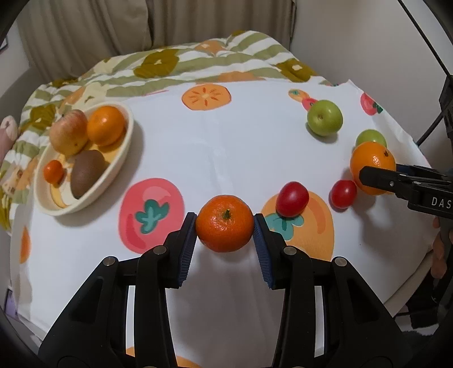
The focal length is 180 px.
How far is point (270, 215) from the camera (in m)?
0.165
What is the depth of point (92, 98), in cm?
60.4
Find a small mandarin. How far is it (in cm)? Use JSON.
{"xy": [225, 226], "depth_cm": 10.0}
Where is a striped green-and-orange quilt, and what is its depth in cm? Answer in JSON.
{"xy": [198, 62], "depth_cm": 65.5}
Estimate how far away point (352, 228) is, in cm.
15.2
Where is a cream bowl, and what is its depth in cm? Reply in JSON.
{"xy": [124, 147], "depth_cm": 16.9}
